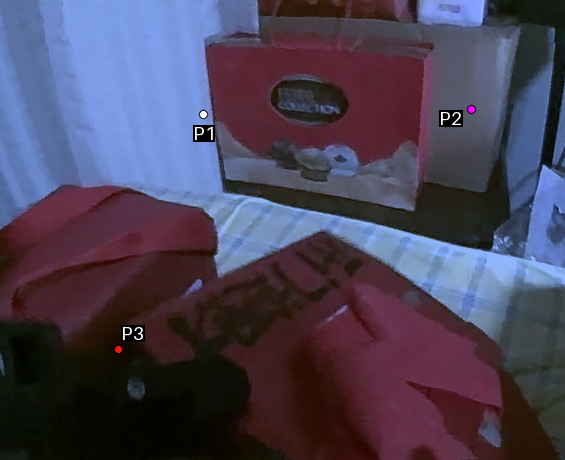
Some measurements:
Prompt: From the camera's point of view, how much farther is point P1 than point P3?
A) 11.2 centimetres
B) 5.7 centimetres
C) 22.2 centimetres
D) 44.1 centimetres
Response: D

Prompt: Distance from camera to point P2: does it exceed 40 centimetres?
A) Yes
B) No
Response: A

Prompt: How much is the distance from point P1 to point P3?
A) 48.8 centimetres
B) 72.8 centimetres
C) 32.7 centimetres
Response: A

